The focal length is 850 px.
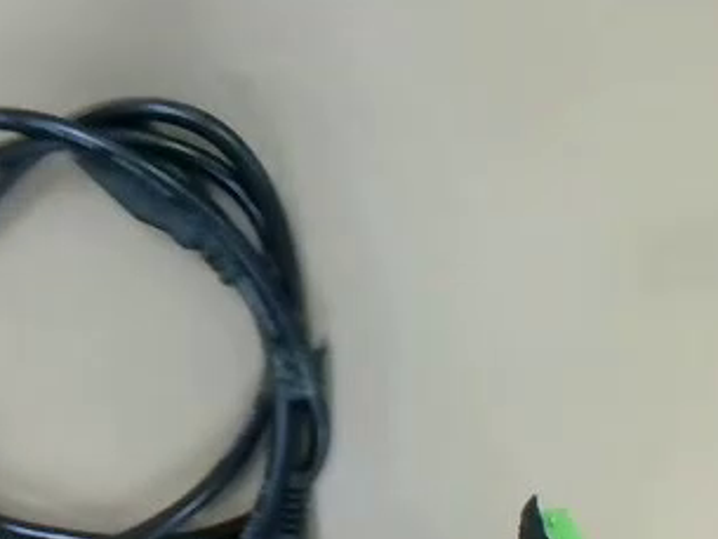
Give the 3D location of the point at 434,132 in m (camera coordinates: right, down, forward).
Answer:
(0.022, -0.040, 0.245)

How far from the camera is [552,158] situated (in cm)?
24.6

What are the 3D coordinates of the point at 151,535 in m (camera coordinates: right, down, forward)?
(-0.063, 0.082, 0.249)

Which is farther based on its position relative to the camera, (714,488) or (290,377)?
(714,488)

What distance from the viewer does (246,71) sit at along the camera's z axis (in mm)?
244

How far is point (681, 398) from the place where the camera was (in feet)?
0.83

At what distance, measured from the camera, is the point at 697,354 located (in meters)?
0.25

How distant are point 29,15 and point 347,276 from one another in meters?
0.13

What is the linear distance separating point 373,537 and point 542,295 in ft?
0.30

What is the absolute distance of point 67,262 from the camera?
0.25 metres

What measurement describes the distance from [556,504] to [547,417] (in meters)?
0.03

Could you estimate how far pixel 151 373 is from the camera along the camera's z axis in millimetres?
254

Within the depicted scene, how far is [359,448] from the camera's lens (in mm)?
256

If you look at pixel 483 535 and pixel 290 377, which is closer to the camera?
pixel 290 377

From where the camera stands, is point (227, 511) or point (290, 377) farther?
point (227, 511)

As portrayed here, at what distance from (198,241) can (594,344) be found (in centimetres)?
12.1

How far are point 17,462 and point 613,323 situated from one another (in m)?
0.19

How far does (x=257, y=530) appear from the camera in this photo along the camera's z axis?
0.23m

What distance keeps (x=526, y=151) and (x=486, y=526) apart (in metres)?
0.12

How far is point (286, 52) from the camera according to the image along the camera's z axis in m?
0.24

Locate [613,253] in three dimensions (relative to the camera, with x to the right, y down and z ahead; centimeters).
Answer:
(7.6, -0.6, 24.8)
